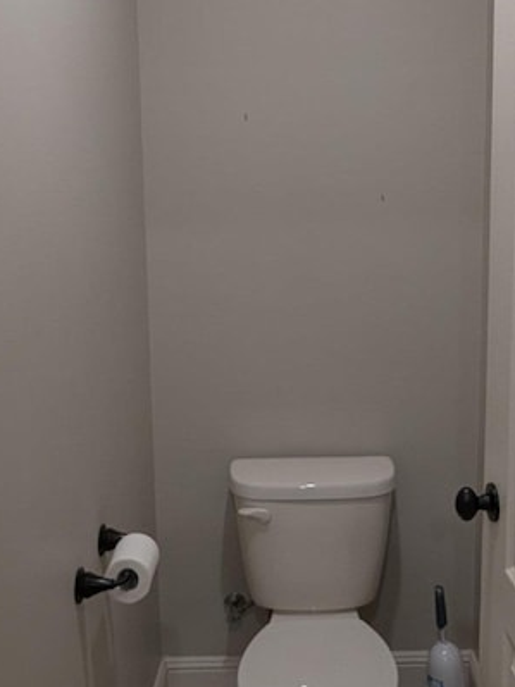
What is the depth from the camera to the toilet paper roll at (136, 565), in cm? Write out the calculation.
Edge pixels: (133, 532), (133, 604)
Physical span parallel to the image plane ≈ 12.3 cm
Span in the image = 604 − 532 = 72 px
Focal length ≈ 800 px
Depth = focal length × physical span ÷ span in the image = 800 × 12.3 ÷ 72 = 136.7 cm
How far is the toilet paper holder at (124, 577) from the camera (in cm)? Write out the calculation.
Edge pixels: (102, 525), (102, 594)
Physical span parallel to the image plane ≈ 11.4 cm
Span in the image = 594 − 525 = 69 px
Depth = focal length × physical span ÷ span in the image = 800 × 11.4 ÷ 69 = 132.2 cm
